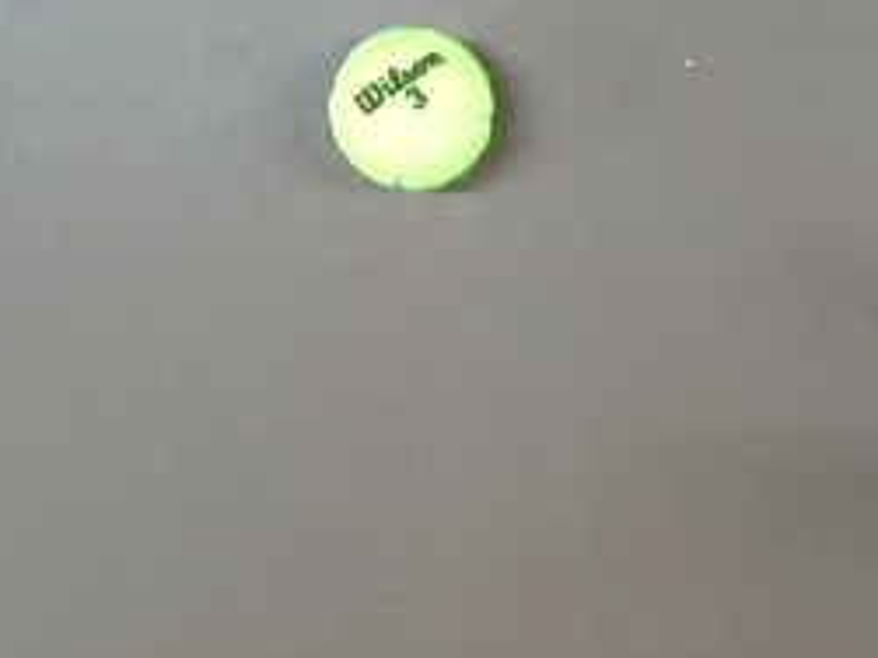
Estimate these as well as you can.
1. Estimate how far from the lens the ball near (414, 103) is. [cm]
Approximately 55.0 cm.
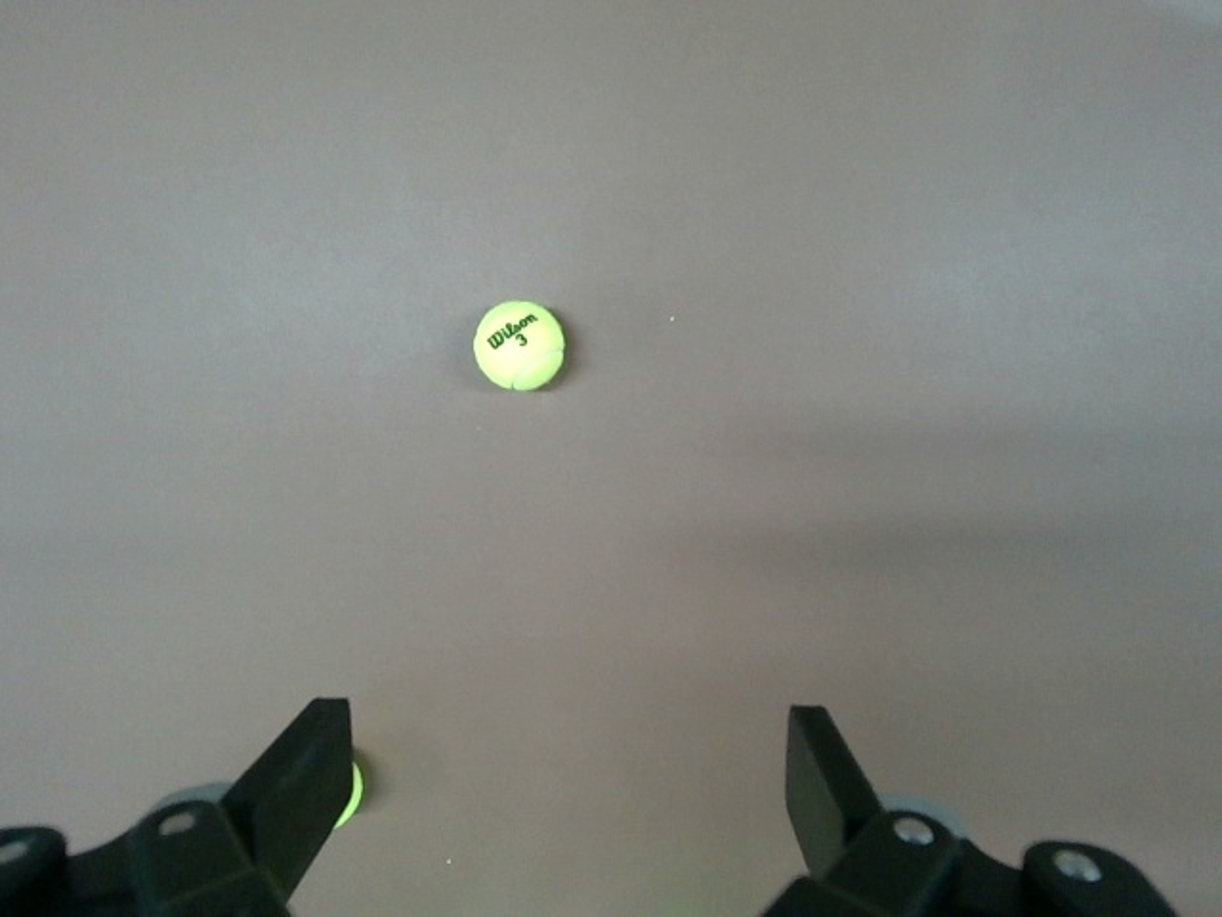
2. Estimate how far from the lens the ball near (520, 339) is. [cm]
Approximately 54.6 cm.
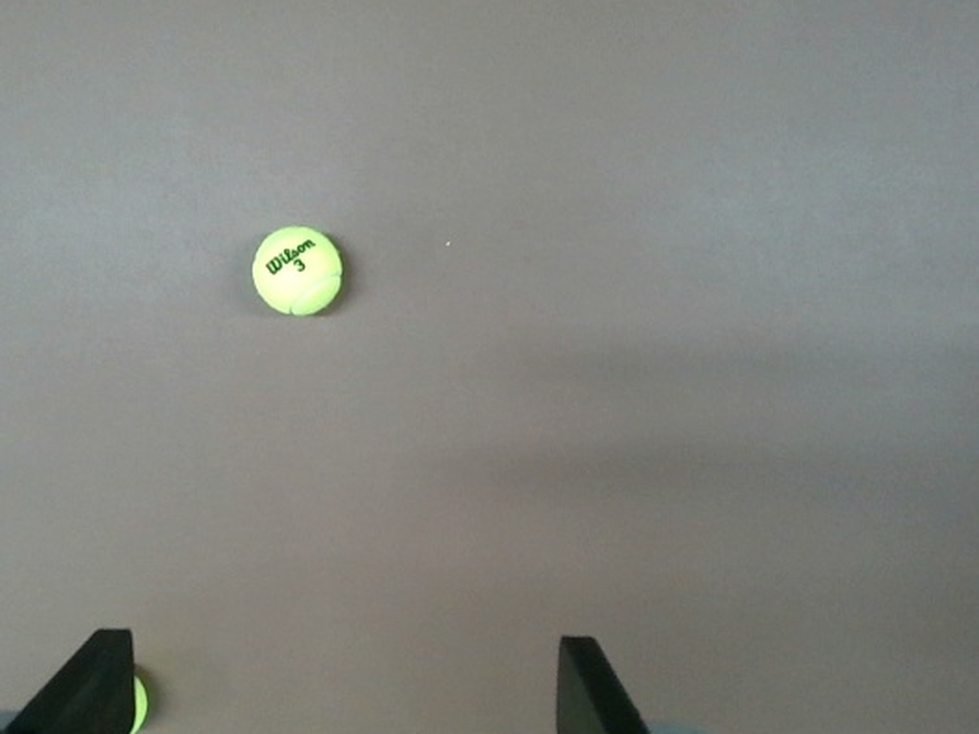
3. Estimate how far from the lens the ball near (298, 261) is. [cm]
Approximately 53.7 cm.
